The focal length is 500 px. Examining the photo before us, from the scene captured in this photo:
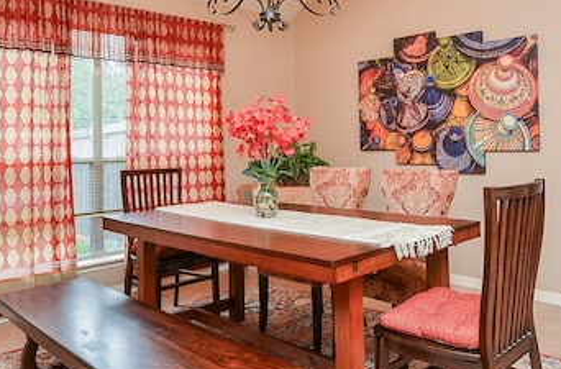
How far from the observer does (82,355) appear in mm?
1760

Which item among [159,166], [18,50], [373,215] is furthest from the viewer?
[159,166]

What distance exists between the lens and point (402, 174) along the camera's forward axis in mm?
2970

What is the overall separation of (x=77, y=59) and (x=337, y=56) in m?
2.32

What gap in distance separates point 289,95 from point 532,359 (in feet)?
13.0

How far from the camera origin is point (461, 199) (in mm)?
3958

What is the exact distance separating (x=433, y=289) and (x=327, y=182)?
1.43 m

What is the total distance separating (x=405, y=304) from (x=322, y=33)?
145 inches

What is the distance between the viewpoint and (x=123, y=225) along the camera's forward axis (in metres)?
2.78

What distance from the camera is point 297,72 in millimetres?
5304

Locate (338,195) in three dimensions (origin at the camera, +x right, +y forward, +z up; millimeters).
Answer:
(399, 3312, -75)

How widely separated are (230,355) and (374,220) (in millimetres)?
1083

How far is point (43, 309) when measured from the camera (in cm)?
230

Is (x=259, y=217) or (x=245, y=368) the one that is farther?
(x=259, y=217)

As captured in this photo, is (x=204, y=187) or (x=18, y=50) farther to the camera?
(x=204, y=187)

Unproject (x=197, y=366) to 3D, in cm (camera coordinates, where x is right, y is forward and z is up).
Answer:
(-26, 162, -58)

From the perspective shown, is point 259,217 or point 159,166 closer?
point 259,217

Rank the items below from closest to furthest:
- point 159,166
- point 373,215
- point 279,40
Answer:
point 373,215 < point 159,166 < point 279,40

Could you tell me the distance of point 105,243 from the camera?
14.0ft

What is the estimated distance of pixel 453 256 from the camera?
4082 millimetres

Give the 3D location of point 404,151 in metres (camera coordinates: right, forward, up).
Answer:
(1.10, 4.30, 0.29)

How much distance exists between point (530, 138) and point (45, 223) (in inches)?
142

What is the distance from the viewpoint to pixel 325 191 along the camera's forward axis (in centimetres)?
339
